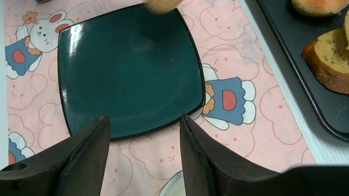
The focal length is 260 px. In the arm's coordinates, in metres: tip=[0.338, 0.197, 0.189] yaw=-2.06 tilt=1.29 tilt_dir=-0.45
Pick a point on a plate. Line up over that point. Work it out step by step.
Plate: at (128, 68)
Where the gripper would land: (169, 163)
Gap right in the image ≈ -0.050 m
Gap up in the image ≈ 0.120 m
Image right, in the arm's axes = (cos(yaw), sin(yaw)) = (cos(-2.06), sin(-2.06)) = (-0.470, -0.883)
Image up, in the arm's axes = (-sin(yaw), cos(yaw)) = (0.883, -0.470)
Move = gap right × image right + gap up × image up = -0.050 × (-0.470, -0.883) + 0.120 × (0.883, -0.470) = (0.129, -0.012) m
Goal = tip + move = (0.338, 0.197) + (0.129, -0.012) = (0.467, 0.185) m
Distance to move = √(0.129² + (-0.012)²) = 0.130 m
Lined up to begin with (within 0.02 m)? 0.130 ≥ 0.02, so no
